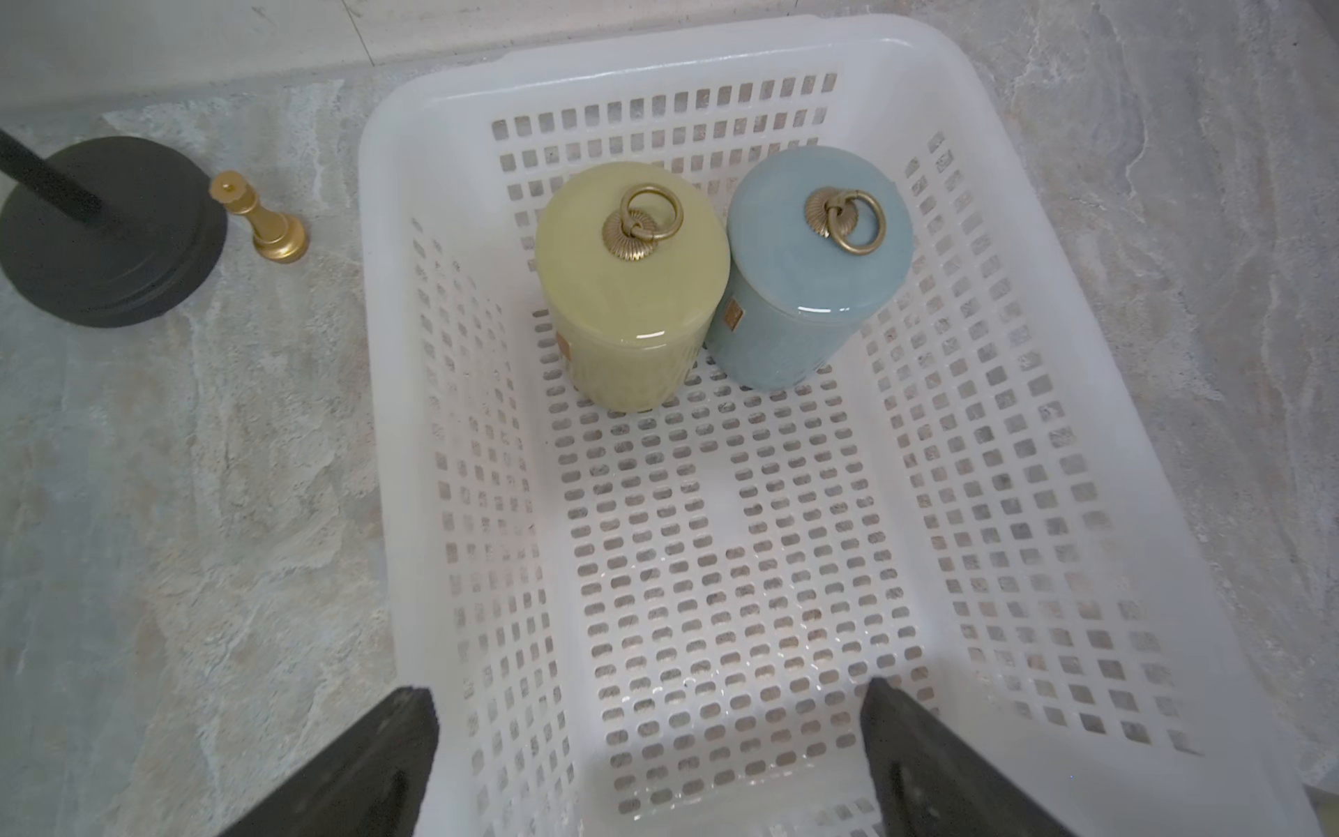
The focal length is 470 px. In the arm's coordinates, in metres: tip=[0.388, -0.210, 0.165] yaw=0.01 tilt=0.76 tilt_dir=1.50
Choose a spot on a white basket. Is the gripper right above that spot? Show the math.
White basket: pixel (662, 579)
Where the gripper would land: (633, 629)
Gap right in the picture ≈ 0.015 m
Gap up in the picture ≈ 0.023 m
Picture right, in the arm's axes = (cos(yaw), sin(yaw)) = (cos(0.01), sin(0.01)) = (1.000, 0.010)
Picture up, in the arm's axes = (-sin(yaw), cos(yaw)) = (-0.010, 1.000)
Move = gap right × picture right + gap up × picture up = 0.015 × (1.000, 0.010) + 0.023 × (-0.010, 1.000) = (0.015, 0.023) m
Goal = tip + move = (0.388, -0.210) + (0.015, 0.023) = (0.403, -0.187) m
Distance to move = √(0.015² + 0.023²) = 0.027 m
Lined up (within 0.02 m)? 0.027 ≥ 0.02, so no
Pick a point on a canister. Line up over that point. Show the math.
Canister: pixel (820, 222)
Where the gripper would land: (633, 629)
Gap right in the picture ≈ 0.071 m
Gap up in the picture ≈ 0.150 m
Picture right, in the arm's axes = (cos(yaw), sin(yaw)) = (cos(0.01), sin(0.01)) = (1.000, 0.010)
Picture up, in the arm's axes = (-sin(yaw), cos(yaw)) = (-0.010, 1.000)
Move = gap right × picture right + gap up × picture up = 0.071 × (1.000, 0.010) + 0.150 × (-0.010, 1.000) = (0.069, 0.151) m
Goal = tip + move = (0.388, -0.210) + (0.069, 0.151) = (0.457, -0.059) m
Distance to move = √(0.069² + 0.151²) = 0.166 m
Already lined up (within 0.02 m)? 0.166 ≥ 0.02, so no
